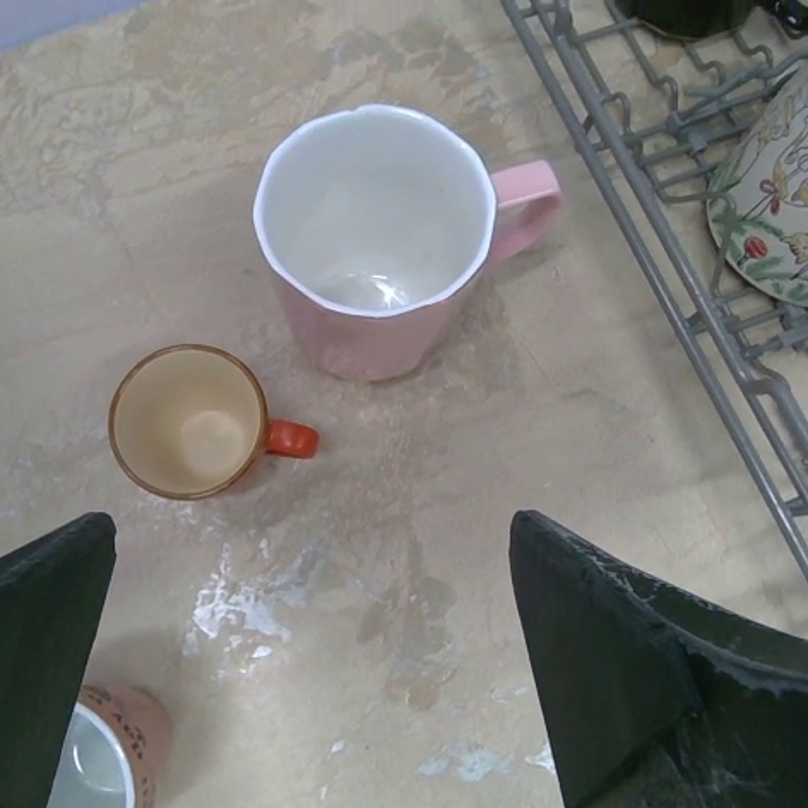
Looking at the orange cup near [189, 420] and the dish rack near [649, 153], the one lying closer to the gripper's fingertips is the orange cup.
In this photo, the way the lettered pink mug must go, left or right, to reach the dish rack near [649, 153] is right.
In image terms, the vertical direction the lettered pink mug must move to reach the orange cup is down.
